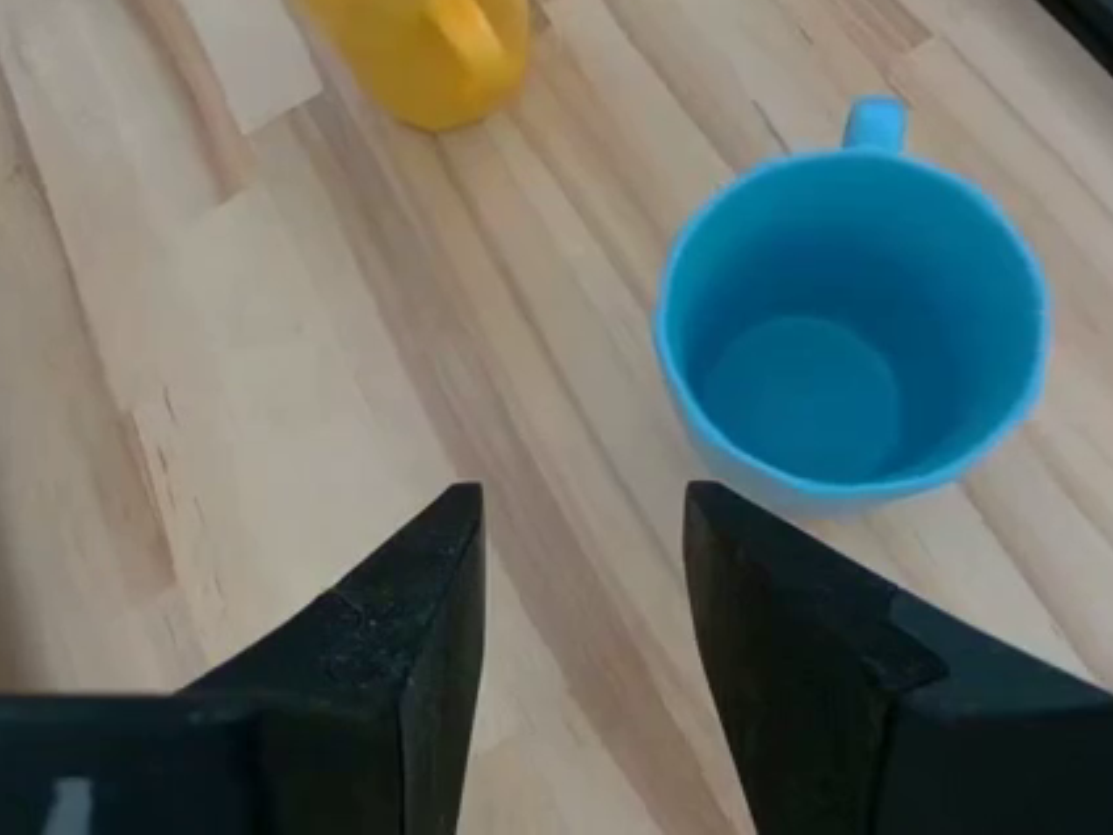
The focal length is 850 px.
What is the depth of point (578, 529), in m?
0.29
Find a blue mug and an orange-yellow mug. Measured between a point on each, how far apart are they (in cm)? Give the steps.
Blue mug: pixel (854, 305), depth ≈ 27.2 cm
Orange-yellow mug: pixel (423, 38), depth ≈ 28.8 cm
Difference across the image ≈ 16.7 cm
Depth difference = 28.8 - 27.2 = 1.6 cm
Distance = sqrt(difference across the image^2 + depth difference^2) = sqrt(16.7^2 + 1.6^2) = 16.8 cm
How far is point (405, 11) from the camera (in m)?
0.28
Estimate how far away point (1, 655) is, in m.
0.32
